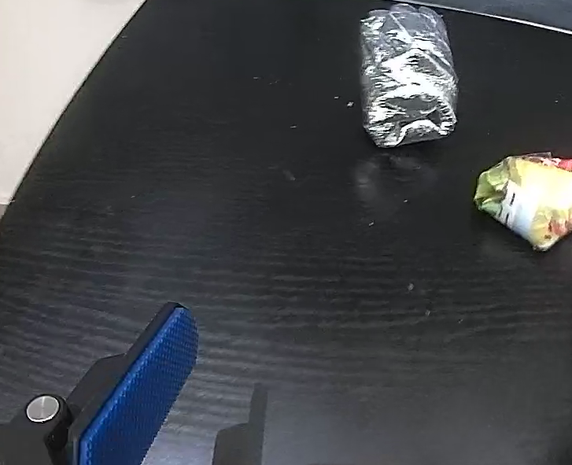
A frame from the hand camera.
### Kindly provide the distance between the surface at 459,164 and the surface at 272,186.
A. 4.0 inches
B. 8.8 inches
A.

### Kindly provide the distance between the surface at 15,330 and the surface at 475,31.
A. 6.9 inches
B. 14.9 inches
B.

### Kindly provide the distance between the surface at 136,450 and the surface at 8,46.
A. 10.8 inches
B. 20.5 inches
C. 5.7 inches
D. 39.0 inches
B.

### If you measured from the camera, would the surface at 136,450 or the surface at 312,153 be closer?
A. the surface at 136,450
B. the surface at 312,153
A.

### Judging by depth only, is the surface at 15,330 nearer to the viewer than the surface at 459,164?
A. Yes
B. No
A.

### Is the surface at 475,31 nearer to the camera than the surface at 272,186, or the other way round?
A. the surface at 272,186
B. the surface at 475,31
A.

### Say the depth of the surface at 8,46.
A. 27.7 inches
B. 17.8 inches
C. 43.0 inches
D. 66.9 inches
B.

